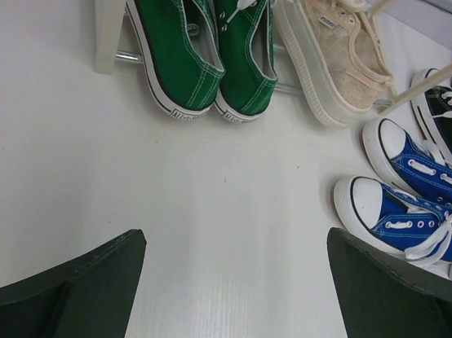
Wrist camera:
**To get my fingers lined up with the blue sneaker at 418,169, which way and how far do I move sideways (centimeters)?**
About 26.5 centimeters right, I think.

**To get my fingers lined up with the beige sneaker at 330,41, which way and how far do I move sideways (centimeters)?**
About 11.3 centimeters right, I think.

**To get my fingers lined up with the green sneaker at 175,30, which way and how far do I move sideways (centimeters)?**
About 5.8 centimeters left, I think.

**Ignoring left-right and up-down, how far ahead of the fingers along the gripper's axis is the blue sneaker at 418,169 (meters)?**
About 0.246 meters, forward only.

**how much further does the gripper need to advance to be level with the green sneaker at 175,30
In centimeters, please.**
Approx. 22.9 centimeters.

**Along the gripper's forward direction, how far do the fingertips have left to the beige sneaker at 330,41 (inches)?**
12.0 inches along the approach axis.

